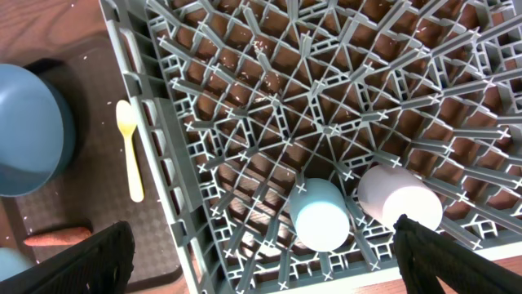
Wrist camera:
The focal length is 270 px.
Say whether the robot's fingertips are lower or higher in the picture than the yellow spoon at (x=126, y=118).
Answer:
lower
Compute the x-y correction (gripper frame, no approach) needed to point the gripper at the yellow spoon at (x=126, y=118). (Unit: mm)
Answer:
left by 209, down by 62
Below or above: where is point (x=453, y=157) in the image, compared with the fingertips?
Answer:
above
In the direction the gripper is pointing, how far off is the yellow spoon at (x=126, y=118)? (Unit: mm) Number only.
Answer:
318
